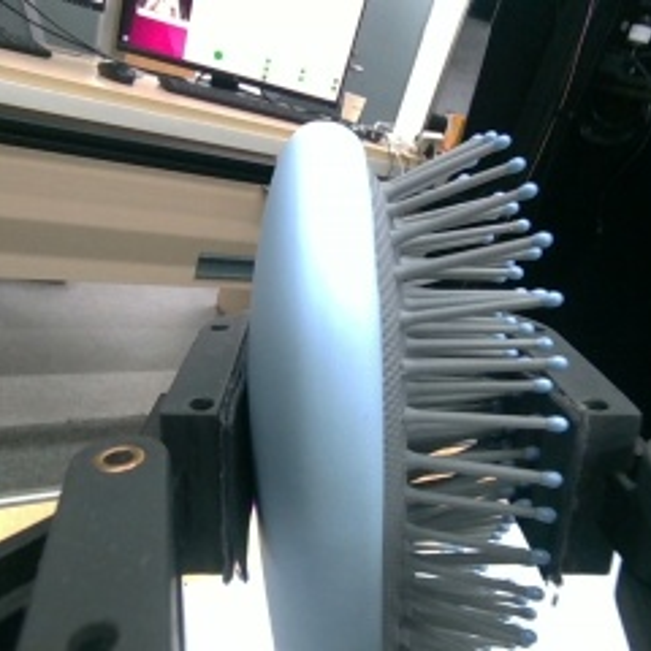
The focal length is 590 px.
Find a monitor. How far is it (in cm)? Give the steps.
Location: (269, 44)
Opposite edges: (117, 51), (351, 51)
Apparent size = 351 - 117 = 234 px
Real size ≈ 62.7 cm
Distance from the camera = focal length · real size / apparent size = 590 · 62.7 / 234 = 158.1 cm
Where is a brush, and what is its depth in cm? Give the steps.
Location: (402, 362)
Opposite edges: (250, 386), (551, 386)
Apparent size = 551 - 250 = 301 px
Real size ≈ 4.3 cm
Distance from the camera = focal length · real size / apparent size = 590 · 4.3 / 301 = 8.4 cm
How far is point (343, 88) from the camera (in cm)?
169.5
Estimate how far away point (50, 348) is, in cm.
162.9
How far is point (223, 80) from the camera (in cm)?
155.6
